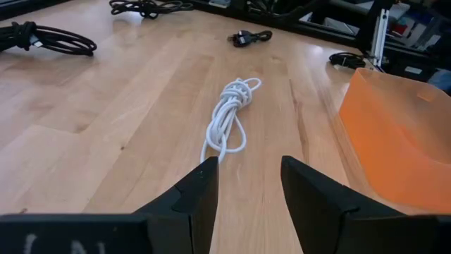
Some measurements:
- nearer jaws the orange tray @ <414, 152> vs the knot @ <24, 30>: the orange tray
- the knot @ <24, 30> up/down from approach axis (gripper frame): up by 7.5 cm
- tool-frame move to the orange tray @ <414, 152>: right by 15.4 cm, down by 3.1 cm and forward by 8.4 cm
